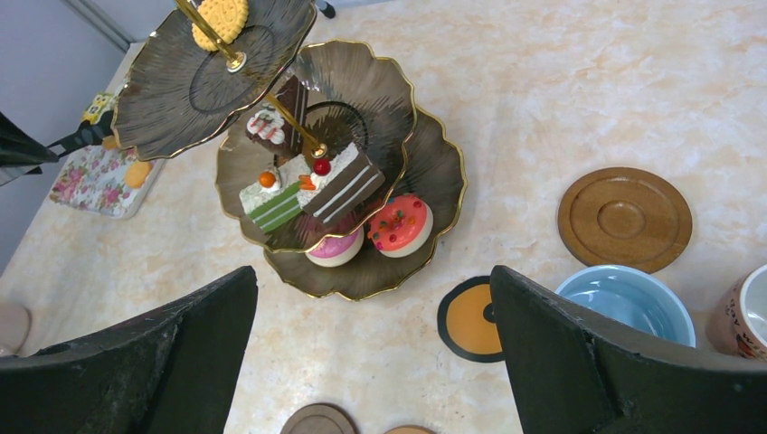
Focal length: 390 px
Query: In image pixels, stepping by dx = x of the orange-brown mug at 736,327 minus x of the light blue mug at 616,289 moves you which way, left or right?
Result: Right.
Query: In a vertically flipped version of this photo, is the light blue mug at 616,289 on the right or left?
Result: Right.
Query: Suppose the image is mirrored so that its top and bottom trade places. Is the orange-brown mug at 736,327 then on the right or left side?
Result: Right.
